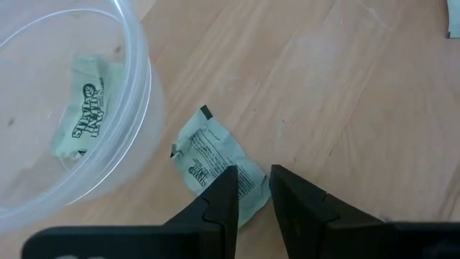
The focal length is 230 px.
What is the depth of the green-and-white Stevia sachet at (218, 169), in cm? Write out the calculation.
Physical size ≈ 3.1 cm
Opposite edges: (193, 192), (241, 148)
Size in the image = √((241 - 193)² + (192 - 148)²) = 65 px
Distance from the camera = focal length × physical size / size in the image = 230 × 3.1 / 65 = 11.0 cm
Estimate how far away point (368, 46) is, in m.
0.113
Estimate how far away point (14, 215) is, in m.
0.110
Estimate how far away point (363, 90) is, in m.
0.109
